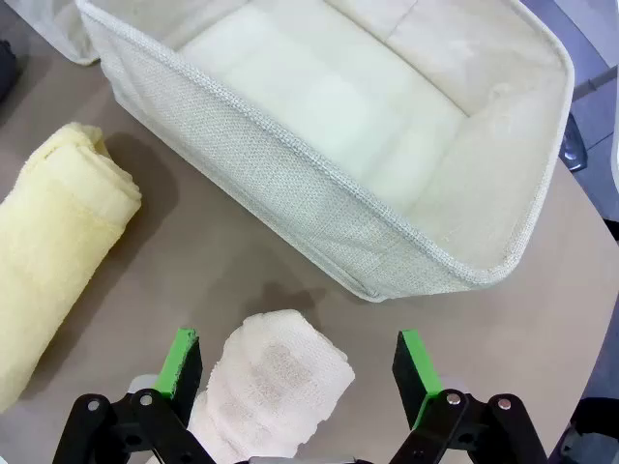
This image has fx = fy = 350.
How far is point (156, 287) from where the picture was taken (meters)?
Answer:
0.230 meters.
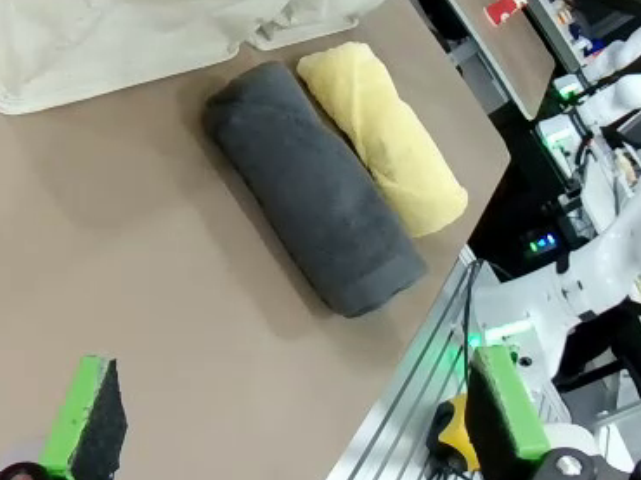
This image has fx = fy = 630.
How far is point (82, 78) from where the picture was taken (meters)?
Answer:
0.398 meters.
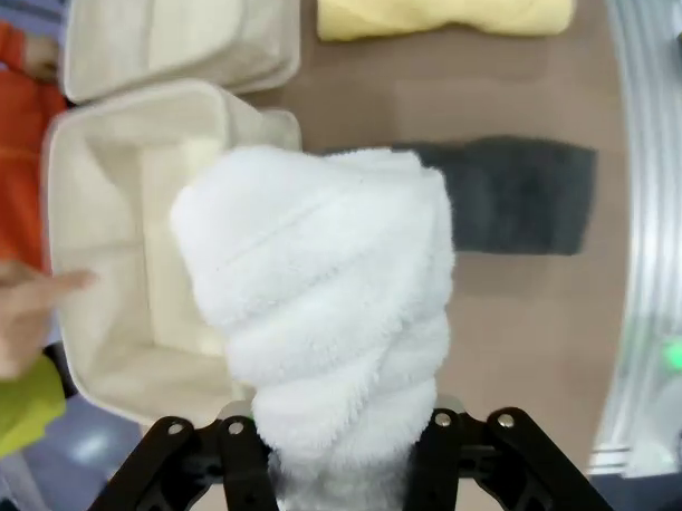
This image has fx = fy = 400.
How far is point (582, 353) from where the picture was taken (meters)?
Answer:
0.339 meters.
